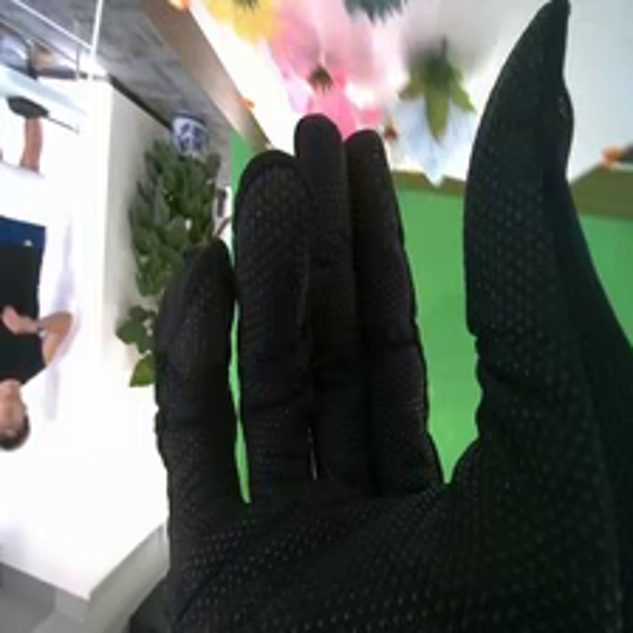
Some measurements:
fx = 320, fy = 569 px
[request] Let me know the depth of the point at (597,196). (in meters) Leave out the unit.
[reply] 0.32
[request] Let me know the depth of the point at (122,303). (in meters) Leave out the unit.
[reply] 2.67
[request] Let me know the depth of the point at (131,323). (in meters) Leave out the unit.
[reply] 2.70
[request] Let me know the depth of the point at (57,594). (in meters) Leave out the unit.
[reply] 2.61
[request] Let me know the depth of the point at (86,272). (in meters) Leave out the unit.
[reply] 2.53
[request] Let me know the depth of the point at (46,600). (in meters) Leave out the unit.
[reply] 2.57
